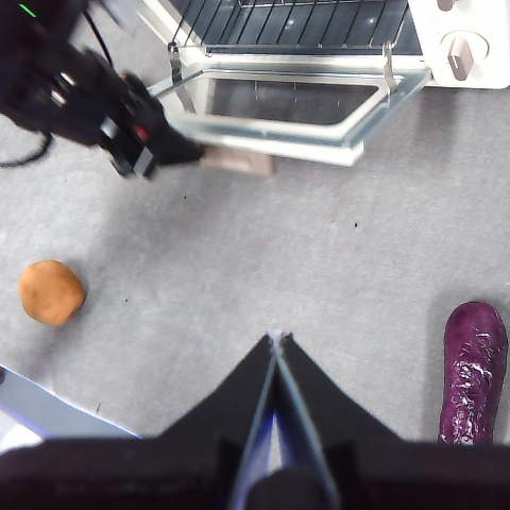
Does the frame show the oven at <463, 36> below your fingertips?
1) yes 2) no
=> 2)
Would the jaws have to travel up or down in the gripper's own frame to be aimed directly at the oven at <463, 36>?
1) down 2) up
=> 2)
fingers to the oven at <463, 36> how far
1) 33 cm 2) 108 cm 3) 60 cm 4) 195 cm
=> 1)
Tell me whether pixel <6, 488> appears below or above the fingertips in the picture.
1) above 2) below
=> 2)
